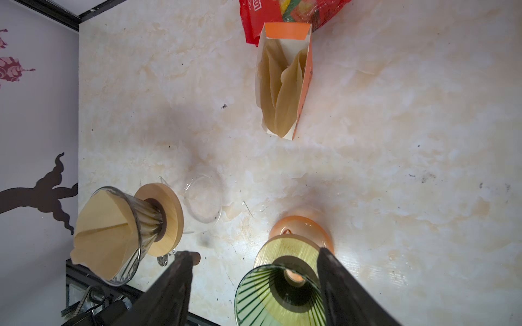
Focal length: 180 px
After a horizontal flip of this photo, the wooden collar at (166, 217) would be on which side of the gripper: right or left? -> right
Which side of the wooden collar at (166, 217) would you tap to send it away from the middle of the picture, left or right? -> right
